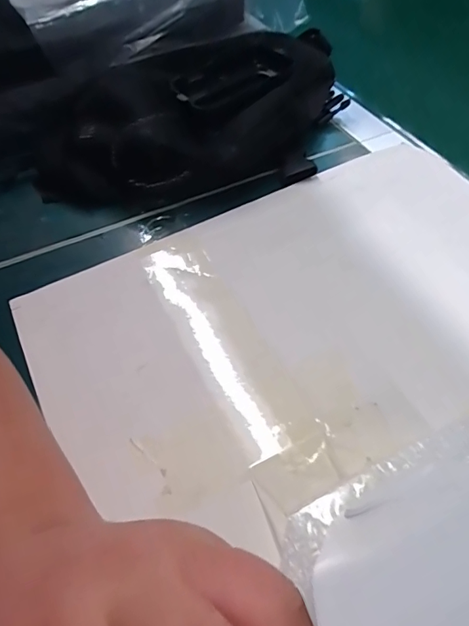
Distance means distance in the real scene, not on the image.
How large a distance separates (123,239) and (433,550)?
0.295 m

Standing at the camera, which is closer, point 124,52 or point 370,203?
point 370,203

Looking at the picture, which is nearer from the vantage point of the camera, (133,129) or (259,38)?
(133,129)

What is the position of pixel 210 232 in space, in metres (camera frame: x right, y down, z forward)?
(-0.018, -0.061, 0.340)

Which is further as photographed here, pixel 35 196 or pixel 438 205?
pixel 35 196

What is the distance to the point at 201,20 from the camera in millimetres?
396

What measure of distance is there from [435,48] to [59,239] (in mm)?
1411

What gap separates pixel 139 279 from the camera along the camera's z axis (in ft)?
1.034

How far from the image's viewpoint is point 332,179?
1.196ft

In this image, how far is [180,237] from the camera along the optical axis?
0.338 meters

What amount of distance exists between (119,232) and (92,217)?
1.07 inches

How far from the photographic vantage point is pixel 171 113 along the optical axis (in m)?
0.348

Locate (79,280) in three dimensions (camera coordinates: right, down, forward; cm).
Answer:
(-10.9, -2.3, 31.9)

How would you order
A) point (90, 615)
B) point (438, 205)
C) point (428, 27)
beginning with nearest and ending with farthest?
point (90, 615), point (438, 205), point (428, 27)

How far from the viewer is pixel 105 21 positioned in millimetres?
362

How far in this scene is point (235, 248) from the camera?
1.086 ft

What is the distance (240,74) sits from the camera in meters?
0.399

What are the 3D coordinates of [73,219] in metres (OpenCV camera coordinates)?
(-0.128, -0.075, 0.354)

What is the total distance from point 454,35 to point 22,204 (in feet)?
4.284

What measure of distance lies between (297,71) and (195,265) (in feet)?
0.642

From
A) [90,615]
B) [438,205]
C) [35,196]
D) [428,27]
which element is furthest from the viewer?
[428,27]

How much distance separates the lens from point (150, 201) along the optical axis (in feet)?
1.185

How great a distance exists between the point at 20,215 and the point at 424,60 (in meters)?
1.432
